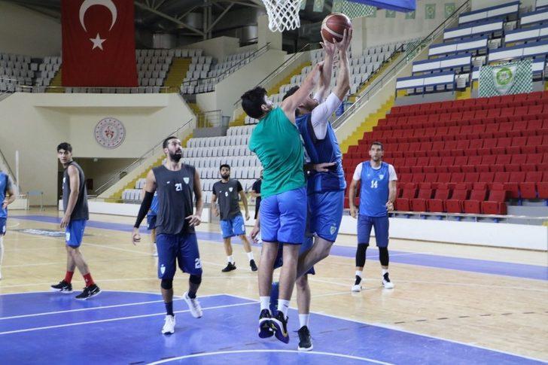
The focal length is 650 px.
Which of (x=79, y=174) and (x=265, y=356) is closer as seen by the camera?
(x=265, y=356)

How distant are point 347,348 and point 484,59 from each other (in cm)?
1854

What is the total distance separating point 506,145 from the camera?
16.4 m

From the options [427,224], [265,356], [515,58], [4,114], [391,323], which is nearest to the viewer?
[265,356]

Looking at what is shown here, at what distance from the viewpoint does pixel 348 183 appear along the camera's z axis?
1742 centimetres

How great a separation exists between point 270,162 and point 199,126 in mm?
24848

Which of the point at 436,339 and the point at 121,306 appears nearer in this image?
the point at 436,339

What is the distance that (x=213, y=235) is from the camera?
53.6 feet

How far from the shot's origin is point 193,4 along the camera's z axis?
33812mm

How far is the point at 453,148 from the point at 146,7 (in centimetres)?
2032

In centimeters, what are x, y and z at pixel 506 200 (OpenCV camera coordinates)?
(533, 41, 1478)

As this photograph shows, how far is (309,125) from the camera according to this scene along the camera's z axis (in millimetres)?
4980

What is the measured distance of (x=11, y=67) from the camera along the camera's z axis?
101 ft

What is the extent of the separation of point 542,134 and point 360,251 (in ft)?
33.3

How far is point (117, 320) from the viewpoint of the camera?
6.14m

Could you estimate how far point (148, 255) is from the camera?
38.9ft

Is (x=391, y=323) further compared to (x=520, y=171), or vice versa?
(x=520, y=171)

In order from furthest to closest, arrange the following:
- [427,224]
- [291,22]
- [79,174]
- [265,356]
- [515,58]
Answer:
[515,58] → [427,224] → [291,22] → [79,174] → [265,356]

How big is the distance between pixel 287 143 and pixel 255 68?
2631 cm

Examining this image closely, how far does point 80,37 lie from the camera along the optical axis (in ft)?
92.3

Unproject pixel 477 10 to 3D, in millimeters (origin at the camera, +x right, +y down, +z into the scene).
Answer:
(7472, -6326, 23719)

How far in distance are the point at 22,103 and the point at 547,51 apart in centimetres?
2093

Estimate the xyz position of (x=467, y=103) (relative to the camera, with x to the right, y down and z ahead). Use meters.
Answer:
(5.84, -2.38, 19.48)
